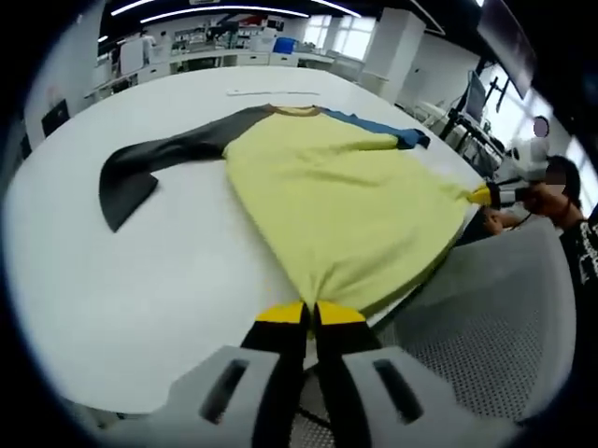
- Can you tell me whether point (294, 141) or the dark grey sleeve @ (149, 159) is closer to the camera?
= dark grey sleeve @ (149, 159)
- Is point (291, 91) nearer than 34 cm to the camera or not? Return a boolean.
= False
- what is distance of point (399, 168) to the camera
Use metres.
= 0.318
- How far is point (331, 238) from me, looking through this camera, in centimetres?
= 17.9
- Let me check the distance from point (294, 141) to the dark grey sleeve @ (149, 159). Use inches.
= 8.9
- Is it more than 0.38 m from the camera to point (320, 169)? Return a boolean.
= False
